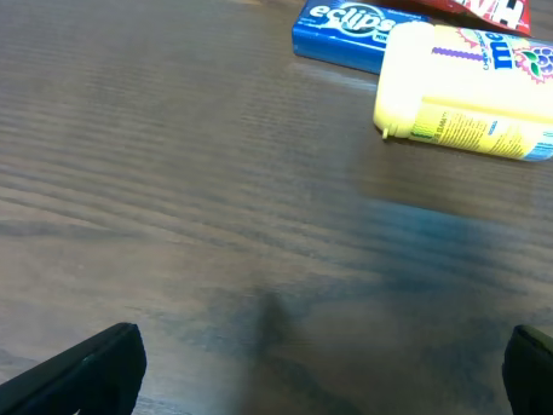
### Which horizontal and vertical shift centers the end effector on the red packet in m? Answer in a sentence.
To face the red packet head-on, the hand should translate 0.110 m to the right and 0.078 m up.

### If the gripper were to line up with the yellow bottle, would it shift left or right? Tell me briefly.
The yellow bottle lies to the gripper's right.

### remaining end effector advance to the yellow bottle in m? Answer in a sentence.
The along-axis distance from the fingertips to the yellow bottle works out to 0.109 m.

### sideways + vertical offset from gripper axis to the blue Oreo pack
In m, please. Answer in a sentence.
The lateral and vertical move bringing the gripper in line with the blue Oreo pack is 0.011 m to the right and 0.064 m up.

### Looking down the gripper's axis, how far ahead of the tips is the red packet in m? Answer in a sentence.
The fingertips would draw level with the red packet after a forward move of 0.206 m.

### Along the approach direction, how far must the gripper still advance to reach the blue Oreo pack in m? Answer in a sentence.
Moving straight along its axis, the tool tip reaches the level of the blue Oreo pack after 0.181 m.

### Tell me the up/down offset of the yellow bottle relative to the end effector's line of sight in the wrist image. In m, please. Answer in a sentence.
To bring the jaws onto the yellow bottle vertically in the wrist view, the gripper should travel 0.041 m up.

